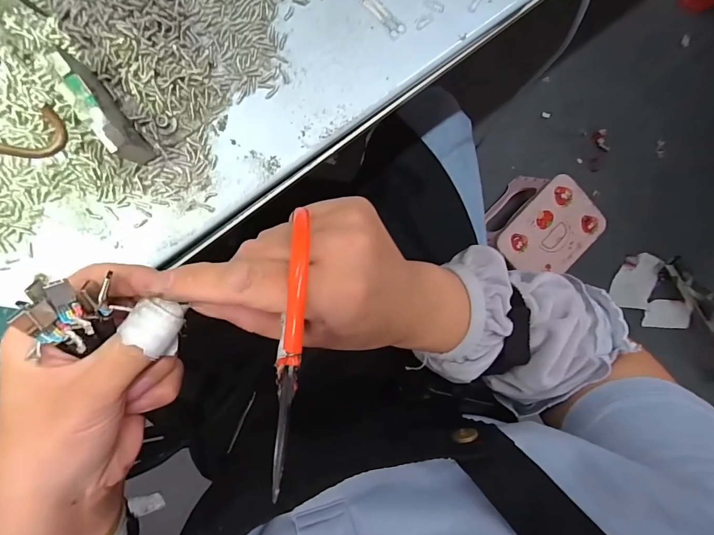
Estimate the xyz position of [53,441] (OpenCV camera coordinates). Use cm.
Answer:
(-12.0, 6.9, 15.0)

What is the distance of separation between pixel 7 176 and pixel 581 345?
35.4 cm

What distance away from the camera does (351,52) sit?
227 millimetres

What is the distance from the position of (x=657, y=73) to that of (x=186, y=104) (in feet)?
4.180

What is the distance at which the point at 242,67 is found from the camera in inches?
8.61

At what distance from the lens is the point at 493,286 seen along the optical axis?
0.230m

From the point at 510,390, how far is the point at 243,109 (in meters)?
0.243

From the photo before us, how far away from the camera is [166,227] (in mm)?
222

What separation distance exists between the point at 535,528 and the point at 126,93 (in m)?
0.292

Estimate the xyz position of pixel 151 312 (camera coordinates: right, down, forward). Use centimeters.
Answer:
(-8.8, 1.9, 16.2)

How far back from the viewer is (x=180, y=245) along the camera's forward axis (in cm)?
22.4

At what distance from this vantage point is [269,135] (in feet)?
0.739

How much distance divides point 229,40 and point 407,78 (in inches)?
4.11

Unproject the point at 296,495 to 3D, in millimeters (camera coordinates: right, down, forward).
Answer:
(-28, 105, 175)

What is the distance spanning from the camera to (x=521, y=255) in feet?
2.777

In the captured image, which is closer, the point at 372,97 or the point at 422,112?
the point at 372,97

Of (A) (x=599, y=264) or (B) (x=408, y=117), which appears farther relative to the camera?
(A) (x=599, y=264)

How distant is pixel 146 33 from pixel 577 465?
0.316 meters

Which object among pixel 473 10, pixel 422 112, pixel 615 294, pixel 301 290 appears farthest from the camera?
pixel 615 294

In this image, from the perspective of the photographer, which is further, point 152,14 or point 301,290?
point 152,14

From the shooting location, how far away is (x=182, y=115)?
0.701ft

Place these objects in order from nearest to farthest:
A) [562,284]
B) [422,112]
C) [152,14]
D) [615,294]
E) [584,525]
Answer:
[584,525]
[152,14]
[562,284]
[422,112]
[615,294]

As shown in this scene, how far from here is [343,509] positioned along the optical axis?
21.1cm
